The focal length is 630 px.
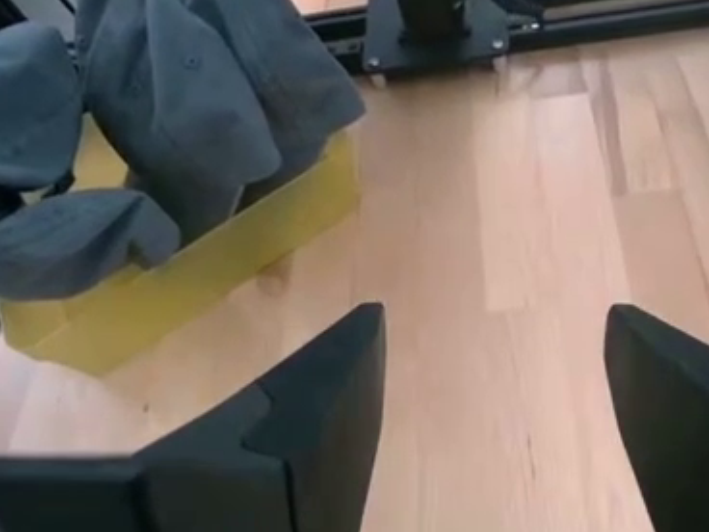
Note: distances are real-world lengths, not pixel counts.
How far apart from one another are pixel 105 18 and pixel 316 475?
41.5 centimetres

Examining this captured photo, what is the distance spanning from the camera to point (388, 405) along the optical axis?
0.399 meters

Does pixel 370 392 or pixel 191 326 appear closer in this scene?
pixel 370 392

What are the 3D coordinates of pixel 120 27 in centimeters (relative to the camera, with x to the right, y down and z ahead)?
(-14.5, -15.0, 40.5)

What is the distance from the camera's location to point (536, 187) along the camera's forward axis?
45.4cm

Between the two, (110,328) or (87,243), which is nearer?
(87,243)

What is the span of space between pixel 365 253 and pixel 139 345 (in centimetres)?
17.2

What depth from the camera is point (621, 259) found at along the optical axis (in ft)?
1.323

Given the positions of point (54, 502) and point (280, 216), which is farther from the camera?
point (280, 216)

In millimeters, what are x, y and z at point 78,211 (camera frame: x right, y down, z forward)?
(-149, -31, 360)

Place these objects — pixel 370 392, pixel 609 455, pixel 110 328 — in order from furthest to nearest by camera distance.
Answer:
pixel 110 328
pixel 609 455
pixel 370 392

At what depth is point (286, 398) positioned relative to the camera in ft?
0.241

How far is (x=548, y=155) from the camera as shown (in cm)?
46.6

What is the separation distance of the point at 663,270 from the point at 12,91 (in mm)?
391

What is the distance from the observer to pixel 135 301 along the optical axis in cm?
43.8

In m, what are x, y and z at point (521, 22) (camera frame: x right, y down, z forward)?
(0.148, -0.216, 0.528)

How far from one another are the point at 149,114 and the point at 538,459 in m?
0.317

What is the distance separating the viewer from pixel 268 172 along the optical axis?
0.418m

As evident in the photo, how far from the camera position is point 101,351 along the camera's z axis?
454 mm

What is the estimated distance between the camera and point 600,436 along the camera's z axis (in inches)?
13.73

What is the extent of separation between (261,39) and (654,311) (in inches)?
11.92

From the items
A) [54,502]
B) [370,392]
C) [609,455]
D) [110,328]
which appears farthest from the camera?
[110,328]

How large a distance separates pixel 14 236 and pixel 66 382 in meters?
0.179
